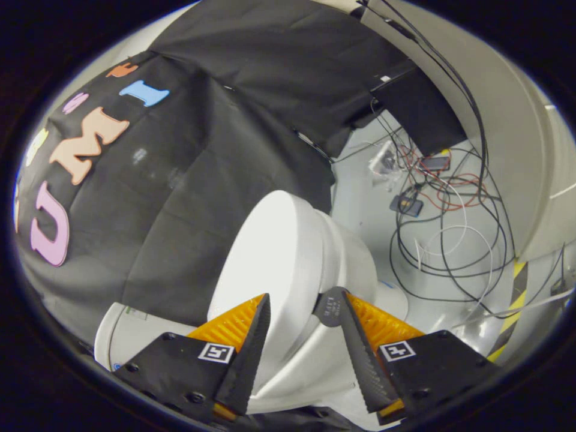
From the camera's viewpoint, the farther of point 340,150 and point 373,104 is point 340,150.
In this photo, of point 373,164 and point 370,102, the one closer to the camera is point 373,164.
Measured point to point, point 348,168 and point 236,99 are 27.4 in apart.
Looking through the camera, point 297,81 is about 29.2 in away.
From point 370,102 to point 373,164 it is 19.3 in.
Judging by eye, point 348,168 is 34.9 in from the camera.
The distance from the camera to point 236,99 is 31.0 in.
